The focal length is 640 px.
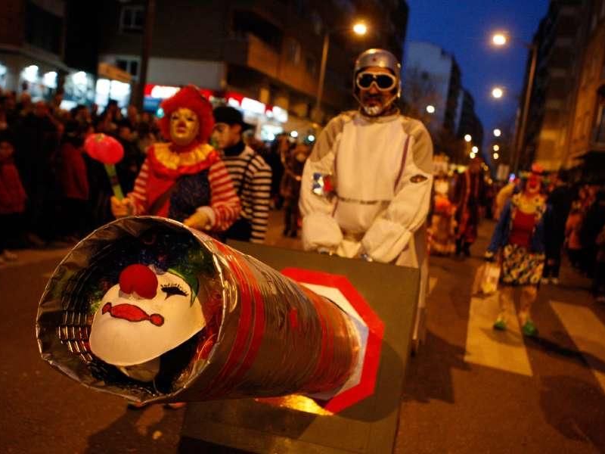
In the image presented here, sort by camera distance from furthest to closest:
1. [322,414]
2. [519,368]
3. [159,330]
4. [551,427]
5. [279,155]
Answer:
[279,155] > [519,368] > [551,427] > [322,414] > [159,330]

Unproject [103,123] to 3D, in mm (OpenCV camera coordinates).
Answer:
(-3165, -1639, 10122)

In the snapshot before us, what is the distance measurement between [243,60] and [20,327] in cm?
2636

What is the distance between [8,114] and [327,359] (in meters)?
8.60

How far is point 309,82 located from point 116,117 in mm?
30704

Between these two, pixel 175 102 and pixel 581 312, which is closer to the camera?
pixel 175 102

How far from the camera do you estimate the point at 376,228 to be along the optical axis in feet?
11.4

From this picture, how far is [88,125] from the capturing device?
32.7 ft

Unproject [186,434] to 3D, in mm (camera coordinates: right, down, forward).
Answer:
(-515, 921, 2831)

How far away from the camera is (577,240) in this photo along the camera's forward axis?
14.0 metres

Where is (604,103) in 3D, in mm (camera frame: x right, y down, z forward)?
(15538, -6360, 32937)

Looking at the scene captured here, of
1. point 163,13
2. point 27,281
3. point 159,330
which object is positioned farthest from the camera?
point 163,13

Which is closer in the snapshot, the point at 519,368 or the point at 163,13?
the point at 519,368

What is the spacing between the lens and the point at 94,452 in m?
3.27

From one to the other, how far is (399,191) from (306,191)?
0.59 meters

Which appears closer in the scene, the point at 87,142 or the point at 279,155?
the point at 87,142

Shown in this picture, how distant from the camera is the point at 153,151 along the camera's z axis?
4.06 metres

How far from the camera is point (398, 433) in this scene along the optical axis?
4002 mm

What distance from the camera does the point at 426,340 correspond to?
6.48 metres

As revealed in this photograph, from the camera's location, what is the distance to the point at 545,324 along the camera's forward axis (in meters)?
8.12

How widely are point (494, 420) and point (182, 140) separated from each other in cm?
283

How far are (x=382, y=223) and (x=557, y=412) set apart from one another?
2.42 m

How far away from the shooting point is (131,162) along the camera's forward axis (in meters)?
10.3
